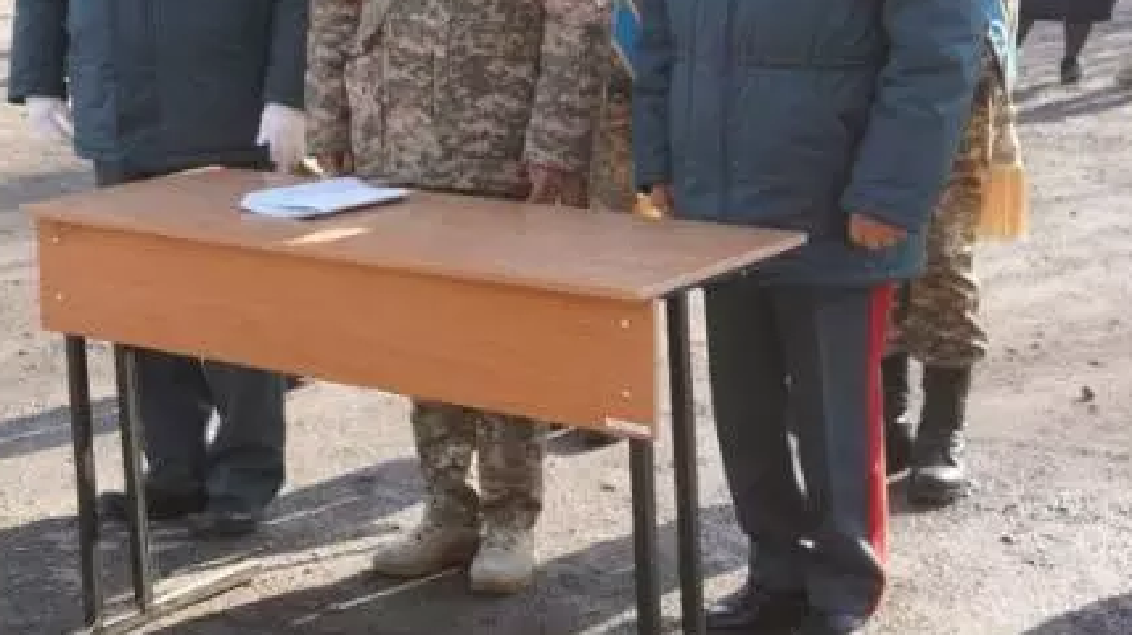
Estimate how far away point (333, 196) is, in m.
4.193
